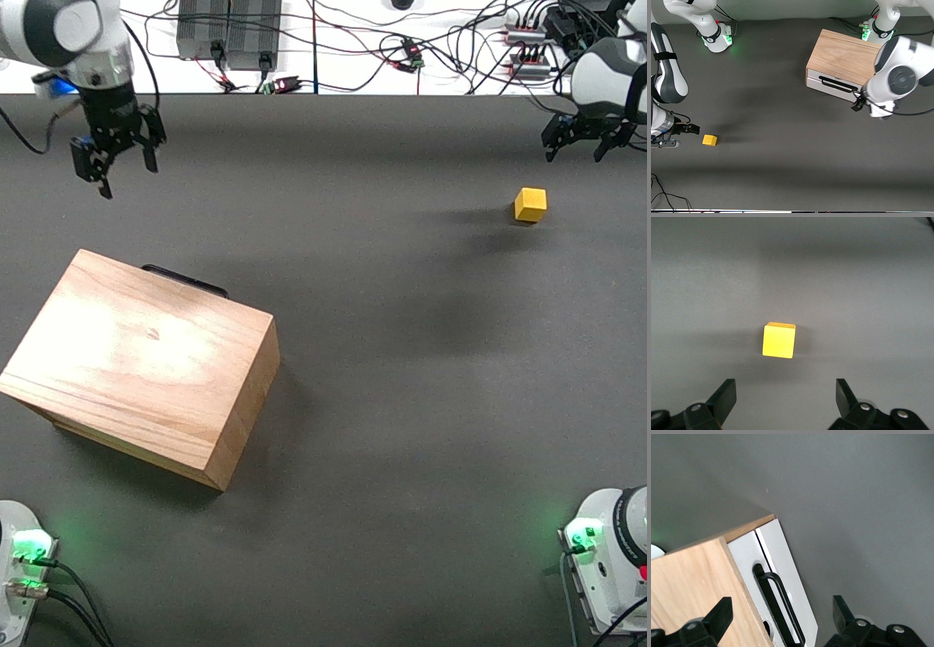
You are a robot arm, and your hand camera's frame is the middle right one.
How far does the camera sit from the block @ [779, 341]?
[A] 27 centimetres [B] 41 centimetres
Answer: [A] 27 centimetres
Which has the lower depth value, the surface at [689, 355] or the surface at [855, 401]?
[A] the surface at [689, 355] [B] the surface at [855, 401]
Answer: [B] the surface at [855, 401]
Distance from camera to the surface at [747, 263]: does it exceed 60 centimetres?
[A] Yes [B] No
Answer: [B] No
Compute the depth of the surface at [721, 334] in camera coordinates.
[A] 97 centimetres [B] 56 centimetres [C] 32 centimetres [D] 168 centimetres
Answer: [C] 32 centimetres
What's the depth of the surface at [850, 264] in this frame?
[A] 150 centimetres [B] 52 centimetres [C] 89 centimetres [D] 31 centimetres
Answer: [D] 31 centimetres
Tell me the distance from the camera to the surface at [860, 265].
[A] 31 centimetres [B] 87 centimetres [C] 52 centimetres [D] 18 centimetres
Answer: [A] 31 centimetres
